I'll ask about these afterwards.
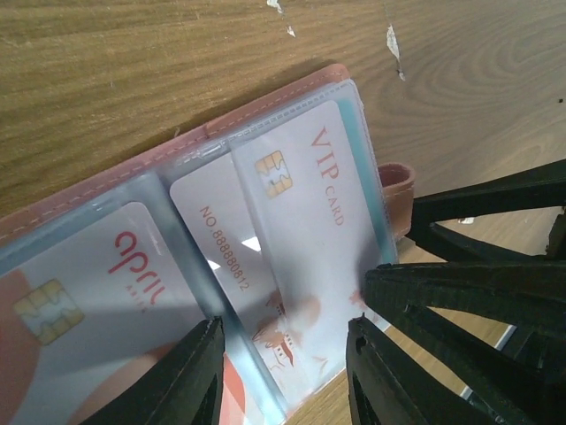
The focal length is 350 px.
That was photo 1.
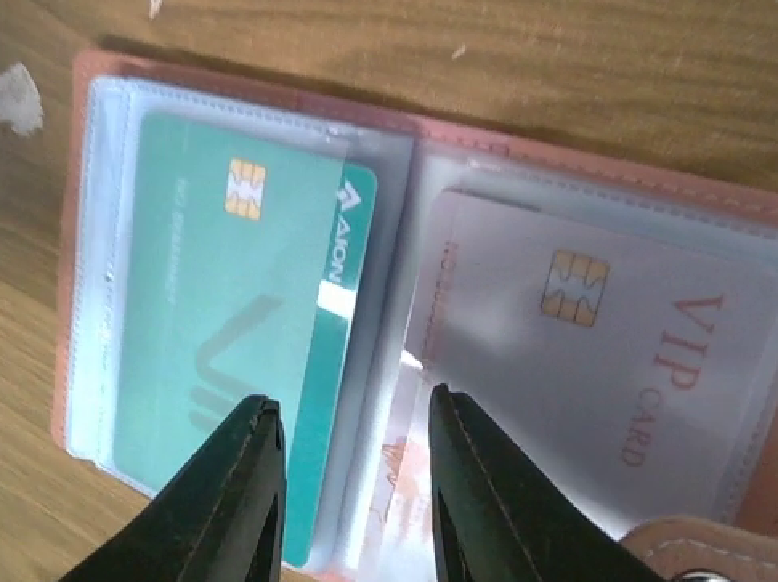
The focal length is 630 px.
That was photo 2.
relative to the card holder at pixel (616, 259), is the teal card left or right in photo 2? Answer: Left.
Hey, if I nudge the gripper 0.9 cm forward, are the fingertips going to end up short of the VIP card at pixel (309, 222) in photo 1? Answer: Yes.
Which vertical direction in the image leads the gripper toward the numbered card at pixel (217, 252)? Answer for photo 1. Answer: Up.
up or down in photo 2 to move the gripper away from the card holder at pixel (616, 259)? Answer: Down.
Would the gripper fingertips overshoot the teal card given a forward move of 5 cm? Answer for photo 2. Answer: Yes.
